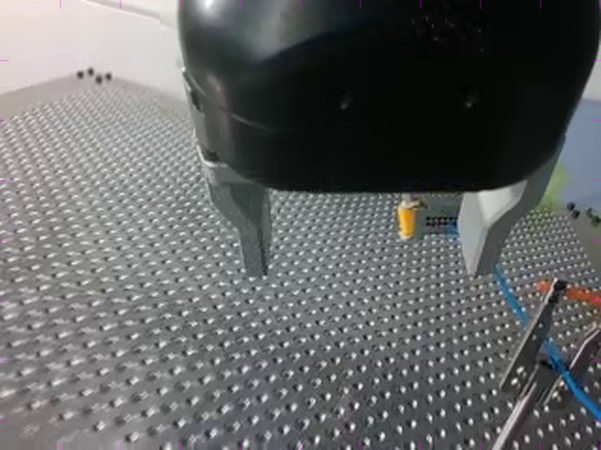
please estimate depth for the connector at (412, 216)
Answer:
0.407 metres
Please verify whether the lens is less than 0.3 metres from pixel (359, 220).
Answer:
No
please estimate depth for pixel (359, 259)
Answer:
0.565 metres
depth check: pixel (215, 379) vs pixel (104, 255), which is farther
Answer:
Pixel (104, 255)
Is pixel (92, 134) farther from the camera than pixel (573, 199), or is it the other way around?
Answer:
Pixel (573, 199)
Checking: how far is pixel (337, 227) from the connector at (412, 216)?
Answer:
0.215 metres
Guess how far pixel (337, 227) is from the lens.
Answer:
0.618 metres
